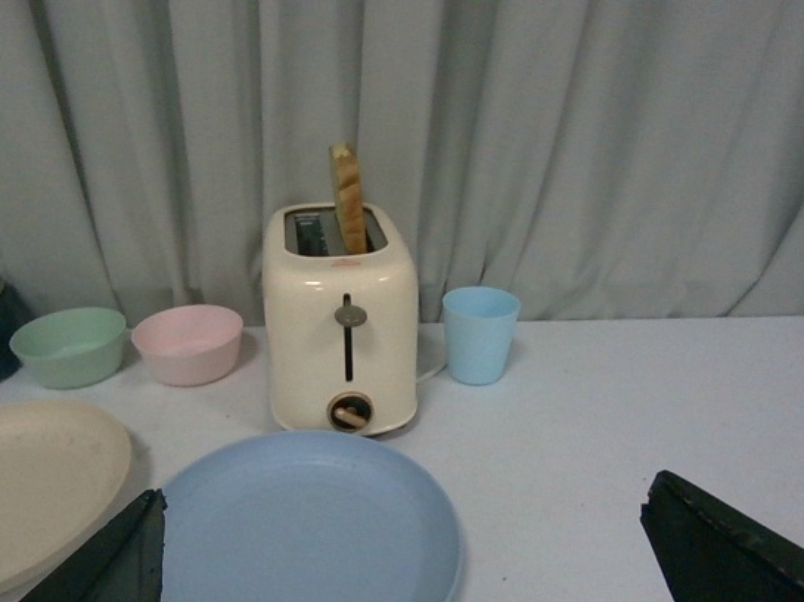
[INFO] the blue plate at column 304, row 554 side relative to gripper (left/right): left
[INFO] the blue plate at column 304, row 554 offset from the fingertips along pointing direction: 21.6 cm
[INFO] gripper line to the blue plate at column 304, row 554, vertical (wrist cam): down: 25.7 cm
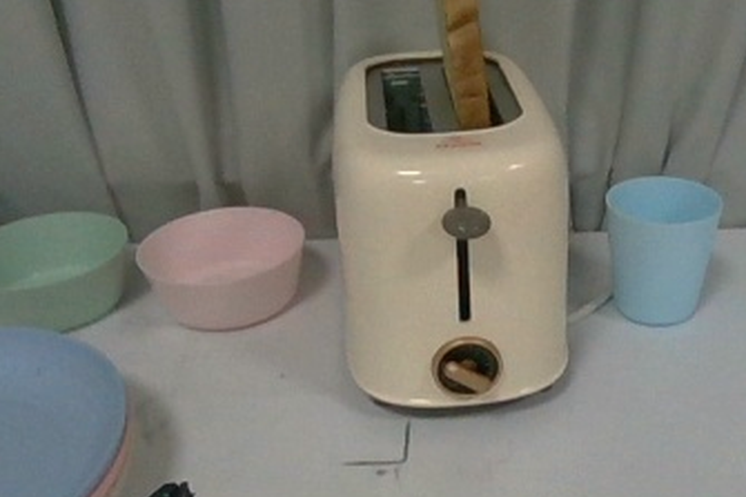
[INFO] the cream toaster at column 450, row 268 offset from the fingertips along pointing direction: 33.6 cm
